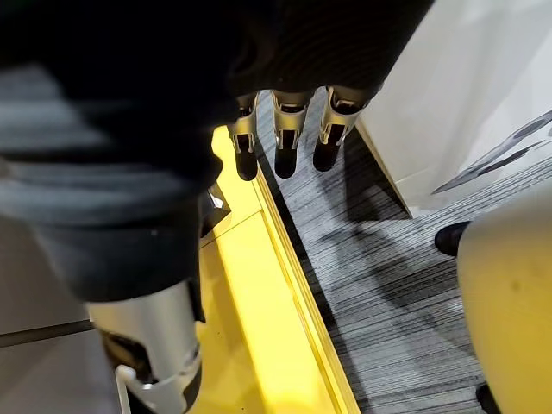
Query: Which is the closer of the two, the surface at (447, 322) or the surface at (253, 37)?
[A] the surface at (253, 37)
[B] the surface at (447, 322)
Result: [A] the surface at (253, 37)
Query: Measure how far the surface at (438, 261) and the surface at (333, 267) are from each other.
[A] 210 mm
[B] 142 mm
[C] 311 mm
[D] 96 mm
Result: [A] 210 mm
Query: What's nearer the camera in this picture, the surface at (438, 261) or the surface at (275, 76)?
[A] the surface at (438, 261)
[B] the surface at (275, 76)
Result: [B] the surface at (275, 76)
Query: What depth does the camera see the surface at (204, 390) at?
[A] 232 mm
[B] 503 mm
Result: [B] 503 mm
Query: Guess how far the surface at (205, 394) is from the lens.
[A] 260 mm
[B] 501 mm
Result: [B] 501 mm
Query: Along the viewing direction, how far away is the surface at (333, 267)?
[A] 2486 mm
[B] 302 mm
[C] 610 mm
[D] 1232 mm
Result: [C] 610 mm
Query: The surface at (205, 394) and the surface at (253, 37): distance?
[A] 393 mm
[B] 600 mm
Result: [B] 600 mm
